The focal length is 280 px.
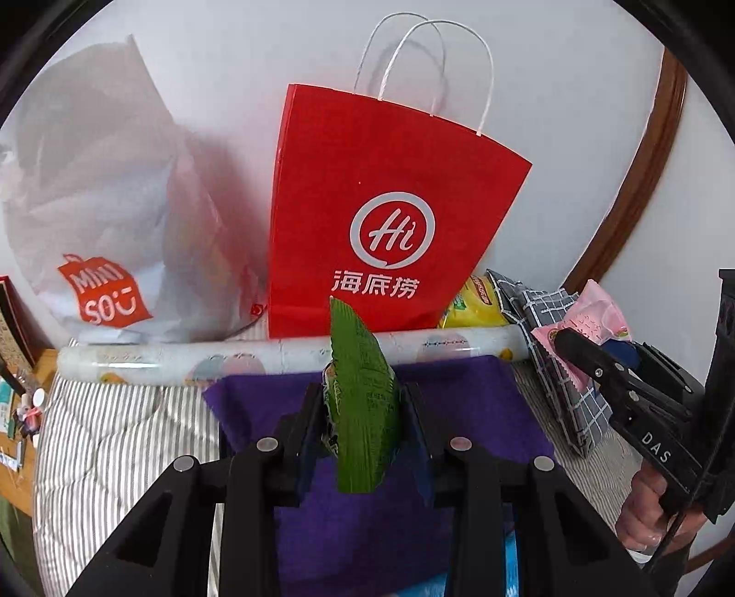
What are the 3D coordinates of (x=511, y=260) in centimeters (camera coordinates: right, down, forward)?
(28.6, -11.3, 48.0)

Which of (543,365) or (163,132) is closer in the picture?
(163,132)

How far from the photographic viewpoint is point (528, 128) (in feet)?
0.929

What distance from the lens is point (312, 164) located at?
19.4cm

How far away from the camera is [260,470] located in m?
0.063

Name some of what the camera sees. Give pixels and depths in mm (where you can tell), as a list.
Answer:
- green snack packet [361,395]: 94 mm
- red paper bag [386,211]: 240 mm
- pink packet [593,322]: 139 mm
- purple cloth [460,395]: 319 mm
- white plastic shopping bag [106,221]
- rolled printed sheet [257,356]: 252 mm

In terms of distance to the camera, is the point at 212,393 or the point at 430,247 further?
the point at 430,247

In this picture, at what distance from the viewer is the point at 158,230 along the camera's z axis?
0.162 meters

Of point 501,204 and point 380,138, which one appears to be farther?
point 501,204

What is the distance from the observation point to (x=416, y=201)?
236 millimetres

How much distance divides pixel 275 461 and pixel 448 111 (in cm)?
37.0

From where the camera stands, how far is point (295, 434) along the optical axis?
81mm

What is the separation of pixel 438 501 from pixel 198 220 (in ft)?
0.841

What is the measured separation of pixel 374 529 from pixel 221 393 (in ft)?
0.583

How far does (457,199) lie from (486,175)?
39mm

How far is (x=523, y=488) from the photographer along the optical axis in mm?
59

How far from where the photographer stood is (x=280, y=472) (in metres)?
0.068

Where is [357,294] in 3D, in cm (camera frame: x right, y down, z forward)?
(-0.5, -2.7, 30.4)
